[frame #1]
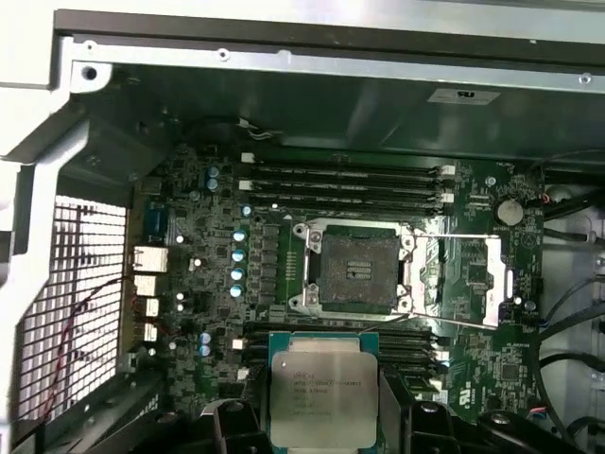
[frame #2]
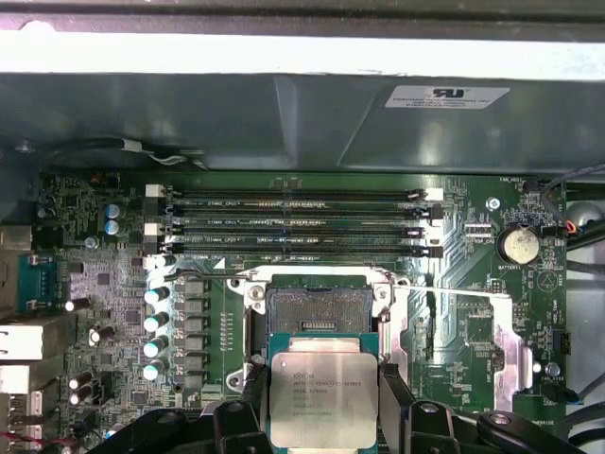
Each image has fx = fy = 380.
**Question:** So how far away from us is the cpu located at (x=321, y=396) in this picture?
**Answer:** Roughly 0.150m.

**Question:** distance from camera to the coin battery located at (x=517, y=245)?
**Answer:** It's 0.210m away.

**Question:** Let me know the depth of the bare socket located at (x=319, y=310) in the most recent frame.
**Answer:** About 0.211m from the camera.

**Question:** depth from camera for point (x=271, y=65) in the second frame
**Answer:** It's about 0.064m away.

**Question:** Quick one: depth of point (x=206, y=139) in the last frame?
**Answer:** Roughly 0.157m from the viewpoint.

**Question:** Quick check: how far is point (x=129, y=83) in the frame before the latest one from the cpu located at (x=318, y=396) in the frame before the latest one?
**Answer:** About 0.164m.

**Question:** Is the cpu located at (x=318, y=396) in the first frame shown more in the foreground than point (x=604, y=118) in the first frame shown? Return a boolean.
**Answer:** true

